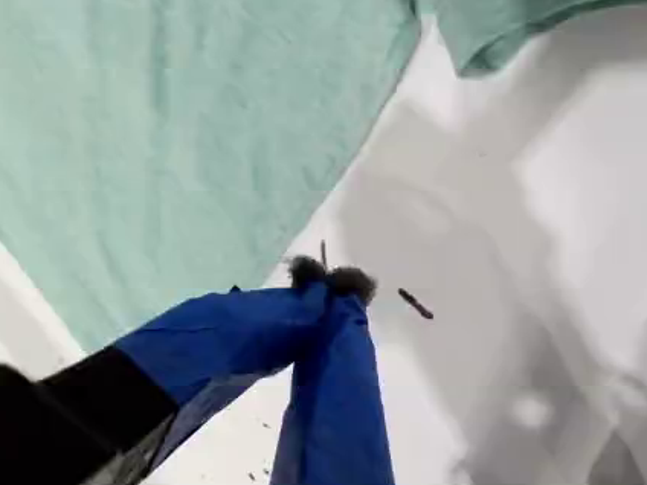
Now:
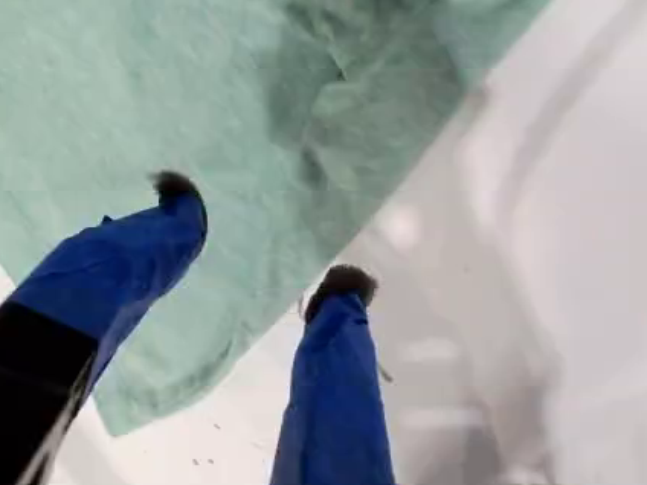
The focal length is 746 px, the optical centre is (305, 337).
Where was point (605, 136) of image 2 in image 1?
out of view
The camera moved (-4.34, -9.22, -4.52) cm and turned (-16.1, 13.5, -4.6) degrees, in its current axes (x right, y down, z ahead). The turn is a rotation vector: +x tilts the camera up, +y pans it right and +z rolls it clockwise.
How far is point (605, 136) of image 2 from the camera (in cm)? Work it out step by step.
Match in image 1: out of view, so can't triangulate
Estimated depth ≈ 22.0 cm
